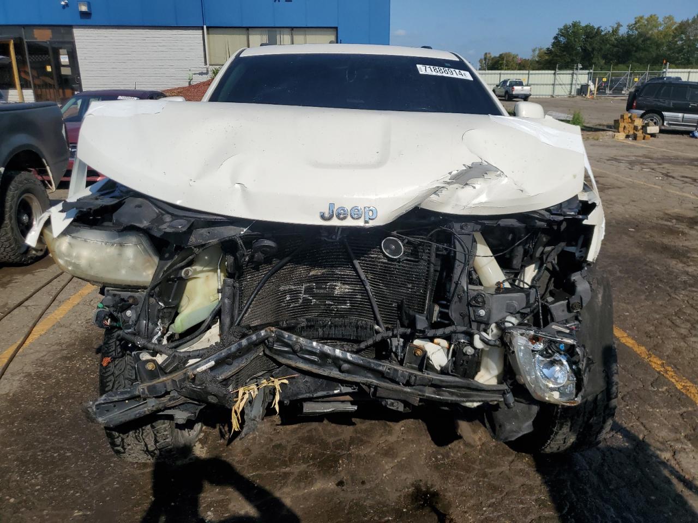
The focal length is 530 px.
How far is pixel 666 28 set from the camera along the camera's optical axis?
69.6 metres

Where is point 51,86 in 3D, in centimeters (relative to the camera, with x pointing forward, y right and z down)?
(1895, -1059, -622)

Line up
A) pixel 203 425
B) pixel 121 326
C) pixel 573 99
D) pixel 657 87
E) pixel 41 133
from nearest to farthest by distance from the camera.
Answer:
pixel 121 326, pixel 203 425, pixel 41 133, pixel 657 87, pixel 573 99

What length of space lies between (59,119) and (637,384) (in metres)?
5.77

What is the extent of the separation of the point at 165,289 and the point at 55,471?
1122mm

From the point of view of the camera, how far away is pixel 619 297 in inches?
176

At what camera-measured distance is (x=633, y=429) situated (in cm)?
284

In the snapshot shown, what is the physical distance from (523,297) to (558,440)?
0.75m

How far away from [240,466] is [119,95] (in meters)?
7.72

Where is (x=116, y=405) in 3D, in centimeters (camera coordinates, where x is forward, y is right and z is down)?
(201, -88, 54)

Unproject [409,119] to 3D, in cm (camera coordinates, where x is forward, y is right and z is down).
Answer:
(239, 27, -64)

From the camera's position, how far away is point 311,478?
2521mm

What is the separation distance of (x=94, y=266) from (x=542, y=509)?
2.18m

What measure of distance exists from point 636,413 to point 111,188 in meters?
3.01

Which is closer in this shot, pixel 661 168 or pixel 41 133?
pixel 41 133

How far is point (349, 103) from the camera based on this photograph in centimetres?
311

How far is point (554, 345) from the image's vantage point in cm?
202

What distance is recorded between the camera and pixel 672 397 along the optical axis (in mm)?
3113

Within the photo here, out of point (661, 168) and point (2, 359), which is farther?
point (661, 168)

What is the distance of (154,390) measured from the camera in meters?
1.95

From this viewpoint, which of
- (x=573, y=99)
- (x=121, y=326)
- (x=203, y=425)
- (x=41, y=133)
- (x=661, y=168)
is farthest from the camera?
(x=573, y=99)

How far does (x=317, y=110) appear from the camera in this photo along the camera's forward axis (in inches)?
96.3

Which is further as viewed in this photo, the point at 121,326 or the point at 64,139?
the point at 64,139
